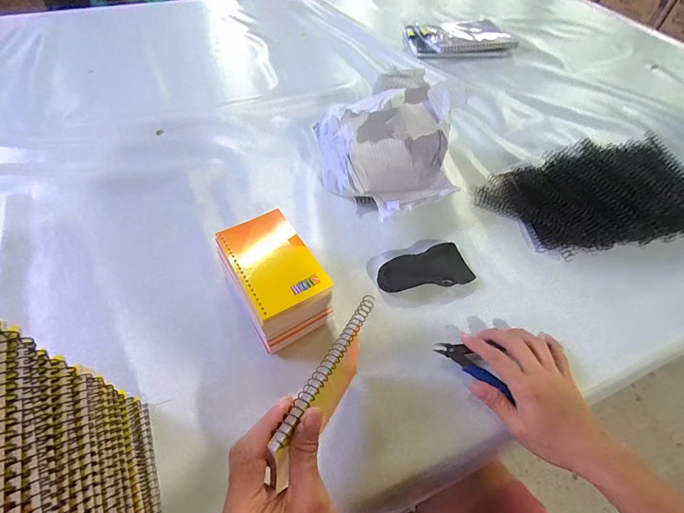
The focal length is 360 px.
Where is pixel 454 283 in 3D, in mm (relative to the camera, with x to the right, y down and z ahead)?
(136, 33, 439)

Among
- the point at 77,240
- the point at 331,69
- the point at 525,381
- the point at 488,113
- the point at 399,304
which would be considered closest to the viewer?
the point at 525,381

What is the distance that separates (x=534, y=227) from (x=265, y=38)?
76.7cm

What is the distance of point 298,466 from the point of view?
0.236 meters

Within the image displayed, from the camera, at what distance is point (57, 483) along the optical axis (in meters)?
0.196

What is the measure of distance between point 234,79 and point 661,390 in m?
1.531

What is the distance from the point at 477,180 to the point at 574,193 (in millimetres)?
133

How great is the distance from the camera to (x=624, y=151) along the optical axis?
53.3cm

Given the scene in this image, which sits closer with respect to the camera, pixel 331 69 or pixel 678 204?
pixel 678 204

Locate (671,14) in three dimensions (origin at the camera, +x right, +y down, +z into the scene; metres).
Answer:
(1.281, -0.941, 1.405)

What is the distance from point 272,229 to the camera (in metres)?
0.419

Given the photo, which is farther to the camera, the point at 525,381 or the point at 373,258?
the point at 373,258

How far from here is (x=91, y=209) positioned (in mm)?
511

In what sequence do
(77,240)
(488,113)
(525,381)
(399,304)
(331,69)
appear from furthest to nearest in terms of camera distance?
(331,69) → (488,113) → (77,240) → (399,304) → (525,381)

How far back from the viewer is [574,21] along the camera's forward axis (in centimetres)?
99.6

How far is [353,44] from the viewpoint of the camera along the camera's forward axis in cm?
87.8

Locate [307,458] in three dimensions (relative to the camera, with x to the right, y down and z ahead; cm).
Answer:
(-2.3, 13.3, 23.8)

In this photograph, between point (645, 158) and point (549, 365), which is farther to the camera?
point (645, 158)

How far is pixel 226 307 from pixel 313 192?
216 millimetres

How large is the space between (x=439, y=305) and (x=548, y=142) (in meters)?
0.410

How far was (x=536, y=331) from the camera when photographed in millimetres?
412

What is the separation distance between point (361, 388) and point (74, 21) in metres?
1.116

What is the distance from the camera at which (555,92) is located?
29.22 inches
